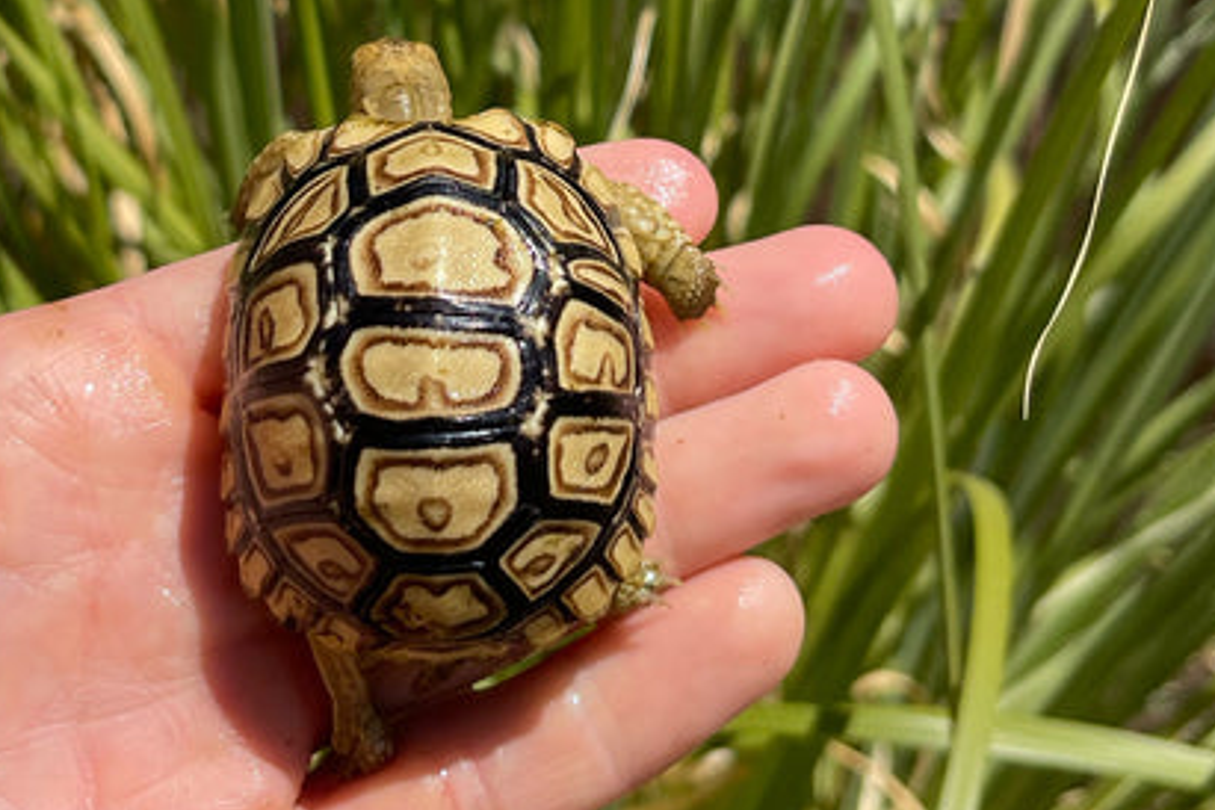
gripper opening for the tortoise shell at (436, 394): 41 mm.
